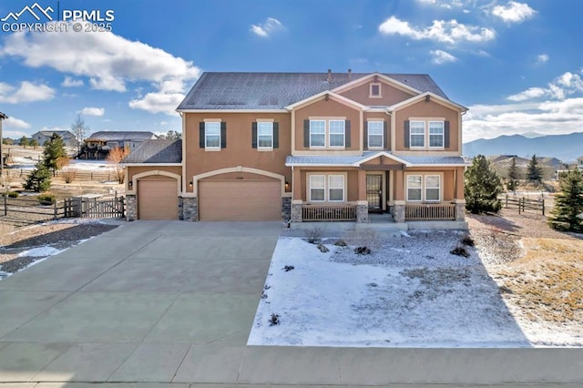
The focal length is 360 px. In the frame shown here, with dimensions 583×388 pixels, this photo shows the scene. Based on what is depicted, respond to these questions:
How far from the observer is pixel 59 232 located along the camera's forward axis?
1507 centimetres

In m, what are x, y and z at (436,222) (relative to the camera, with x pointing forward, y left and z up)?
(16.41, -6.69, -1.32)

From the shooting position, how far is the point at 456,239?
562 inches

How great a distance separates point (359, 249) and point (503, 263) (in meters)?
4.39

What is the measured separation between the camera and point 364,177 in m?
16.3

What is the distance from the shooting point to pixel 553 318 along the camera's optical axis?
718 centimetres

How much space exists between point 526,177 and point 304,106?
5178 cm

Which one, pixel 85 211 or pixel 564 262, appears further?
pixel 85 211

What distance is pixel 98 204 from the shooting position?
19391 mm

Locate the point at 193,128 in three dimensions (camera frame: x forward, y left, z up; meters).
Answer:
(18.16, 4.99, 3.32)

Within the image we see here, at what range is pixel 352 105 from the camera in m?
17.0

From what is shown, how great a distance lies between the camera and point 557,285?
900cm

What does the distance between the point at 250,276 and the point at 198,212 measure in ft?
30.5

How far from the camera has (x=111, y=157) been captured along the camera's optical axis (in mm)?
54312

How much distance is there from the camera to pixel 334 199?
17391mm

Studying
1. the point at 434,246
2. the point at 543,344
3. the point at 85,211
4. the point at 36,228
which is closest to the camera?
the point at 543,344

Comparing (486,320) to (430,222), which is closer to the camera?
(486,320)

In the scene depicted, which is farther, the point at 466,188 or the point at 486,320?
the point at 466,188

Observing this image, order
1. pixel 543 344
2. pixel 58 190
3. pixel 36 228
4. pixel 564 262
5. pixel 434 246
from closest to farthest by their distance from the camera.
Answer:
pixel 543 344, pixel 564 262, pixel 434 246, pixel 36 228, pixel 58 190

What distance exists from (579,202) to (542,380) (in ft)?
51.5

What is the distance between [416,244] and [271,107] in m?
9.69

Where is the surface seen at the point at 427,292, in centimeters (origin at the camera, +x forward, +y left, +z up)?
(844, -323, -234)

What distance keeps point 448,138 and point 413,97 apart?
2.71 m
